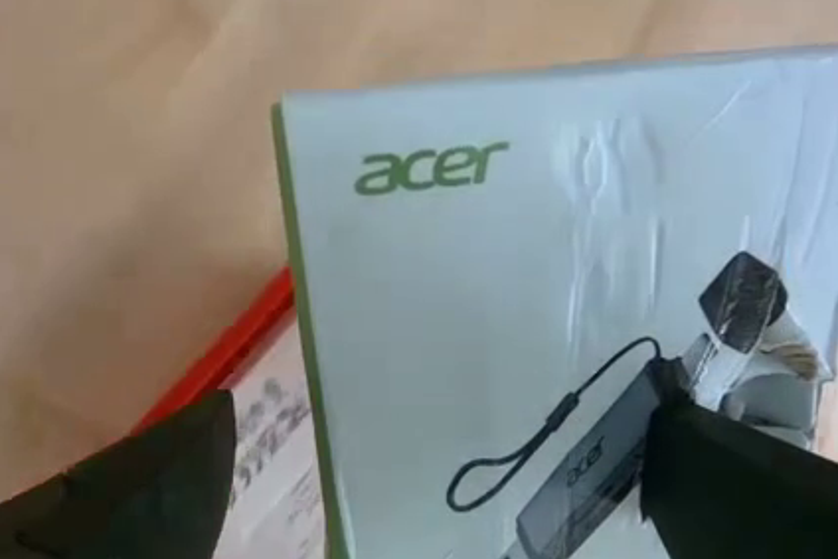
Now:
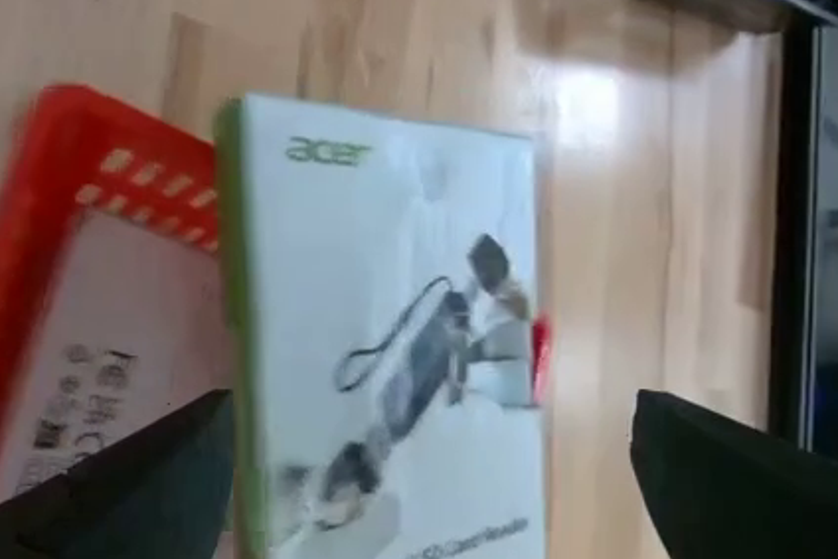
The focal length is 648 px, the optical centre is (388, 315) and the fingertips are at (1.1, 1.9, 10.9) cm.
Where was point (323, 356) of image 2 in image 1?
[430, 467]
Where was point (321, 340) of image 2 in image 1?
[426, 449]
